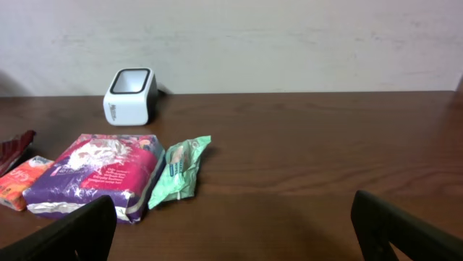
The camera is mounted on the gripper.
Operator: distance from fingertips to the snack at 176,184 (centimetres)? Return JSON.
Robot: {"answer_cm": 20.1}
Operator: Which way is the orange packet at 19,178 from the fingertips, left or right, and how far (centimetres)? Return JSON. Count right as positive.
Robot: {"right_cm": -27.9}
Operator: Distance the end effector must still advance to come level with the orange packet at 19,178 (centimetres)? Return JSON.
Robot: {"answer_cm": 18.0}
